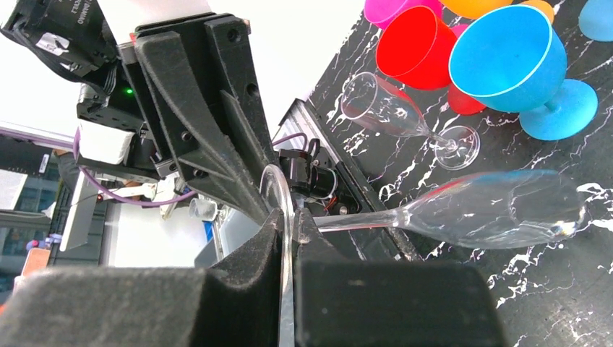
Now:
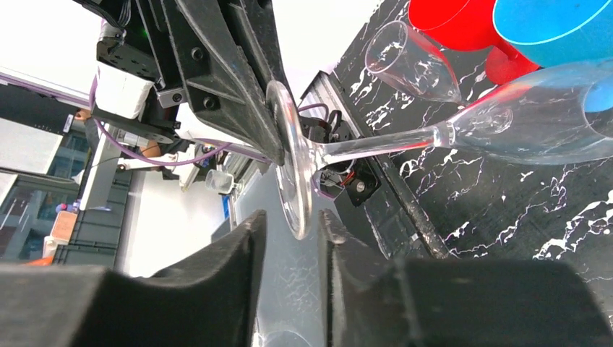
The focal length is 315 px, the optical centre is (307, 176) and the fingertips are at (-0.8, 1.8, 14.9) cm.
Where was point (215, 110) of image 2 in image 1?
[204, 177]
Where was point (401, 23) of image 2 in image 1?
[372, 75]
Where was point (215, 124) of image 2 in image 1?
[205, 193]
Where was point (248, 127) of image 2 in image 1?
[238, 198]
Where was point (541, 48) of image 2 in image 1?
[491, 100]
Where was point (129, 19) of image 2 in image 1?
[114, 87]
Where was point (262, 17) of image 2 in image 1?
[252, 105]
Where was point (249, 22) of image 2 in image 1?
[241, 110]
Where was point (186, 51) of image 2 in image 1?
[176, 135]
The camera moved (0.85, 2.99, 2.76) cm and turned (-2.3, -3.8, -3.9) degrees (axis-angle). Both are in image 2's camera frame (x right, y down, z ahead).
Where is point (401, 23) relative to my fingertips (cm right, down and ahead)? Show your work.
Match in image 1: (372, 75)
Lens distortion: small
Corrected for the turn = (372, 75) rotated by (2.3, 3.8, 3.9) degrees = (403, 65)
Shift in y = 65 − 23 = 42 px
Pixels from centre = 65 − 176 = -111 px
Depth = (focal length × move down − pixels from centre × move ahead) / shift = (315 × 2.99 − (-111) × 2.76) / 42 = (941.85 − (-306.36)) / 42 = 1248.21 / 42 = 29.7 cm
Right of the camera ≈ 9.0 cm
Down from the camera ≈ -14.7 cm
Offset = (right, down, depth) − fingertips = (9.0, -14.7, 29.7) − (-0.8, 1.8, 14.9) = (9.8, -16.5, 14.8) cm
Between the fingers? no
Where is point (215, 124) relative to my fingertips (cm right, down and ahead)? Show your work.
Match in image 1: (205, 193)
Lens distortion: small
Corrected for the turn = (205, 193) rotated by (2.3, 3.8, 3.9) degrees = (227, 174)
Shift in y = 174 − 124 = 50 px
Pixels from centre = 174 − 176 = -2 px
Depth = (focal length × move down − pixels from centre × move ahead) / shift = (315 × 2.99 − (-2) × 2.76) / 50 = (941.85 − (-5.52)) / 50 = 947.37 / 50 = 18.9 cm
Right of the camera = (x − centre x) × depth / focal length = (215 − 307) × 18.9 / 315 = -5.5 cm
Down from the camera = (y − centre y) × depth / focal length = (124 − 176) × 18.9 / 315 = -3.1 cm
Offset = (right, down, depth) − fingertips = (-5.5, -3.1, 18.9) − (-0.8, 1.8, 14.9) = (-4.7, -4.9, 4.0) cm
Between the fingers? no
